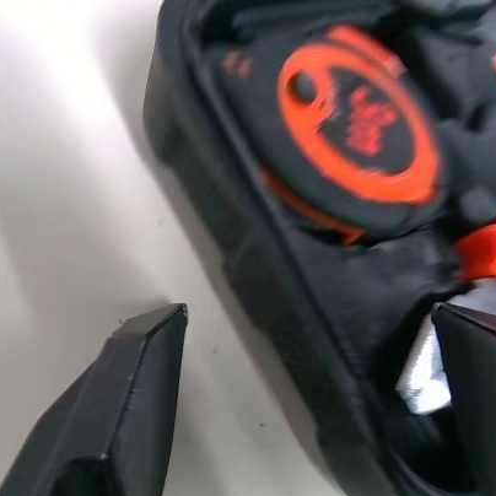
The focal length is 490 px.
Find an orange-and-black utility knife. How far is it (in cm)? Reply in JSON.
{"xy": [337, 119], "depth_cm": 11.4}
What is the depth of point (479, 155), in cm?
13.7
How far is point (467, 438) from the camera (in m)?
0.089
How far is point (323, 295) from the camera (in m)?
0.101
